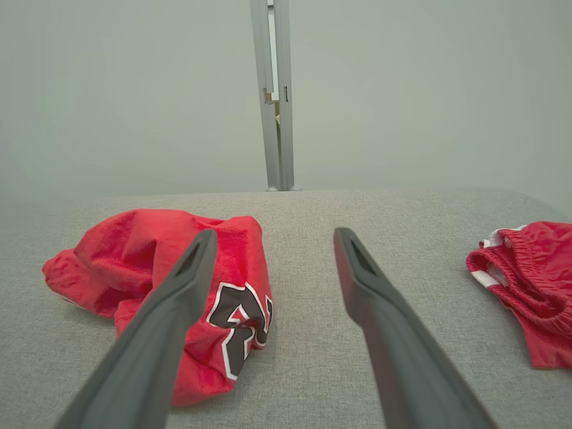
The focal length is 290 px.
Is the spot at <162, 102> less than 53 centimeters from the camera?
no
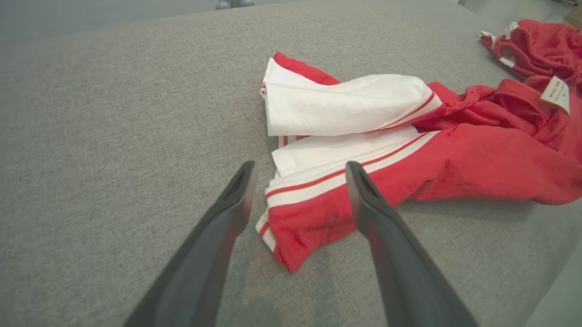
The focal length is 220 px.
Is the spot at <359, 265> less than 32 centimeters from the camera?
yes
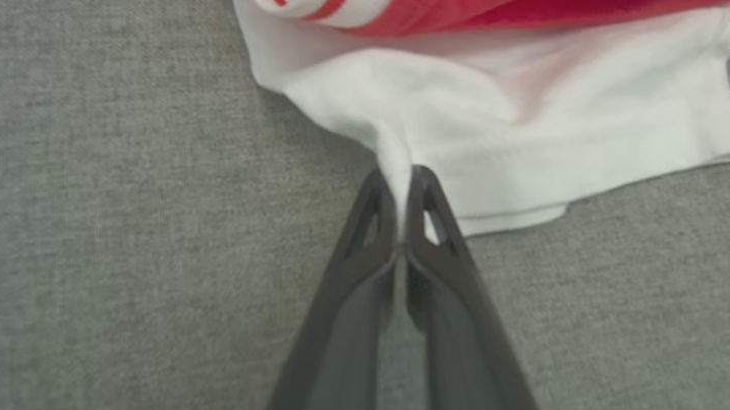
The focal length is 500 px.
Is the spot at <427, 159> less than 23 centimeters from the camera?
yes
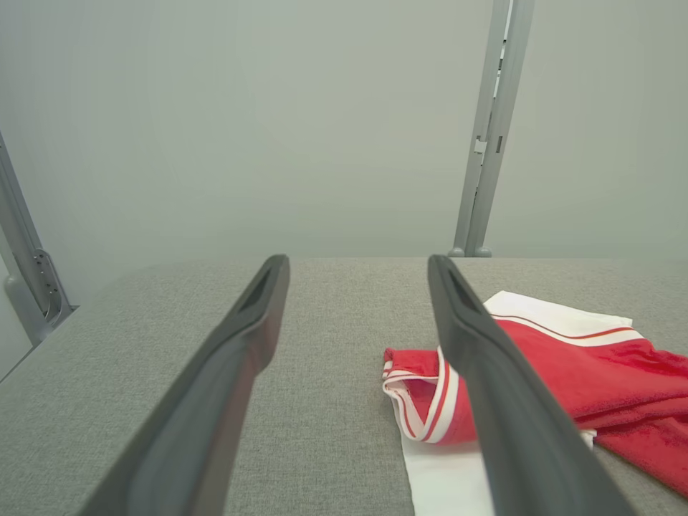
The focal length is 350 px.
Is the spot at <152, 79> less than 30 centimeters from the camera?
no
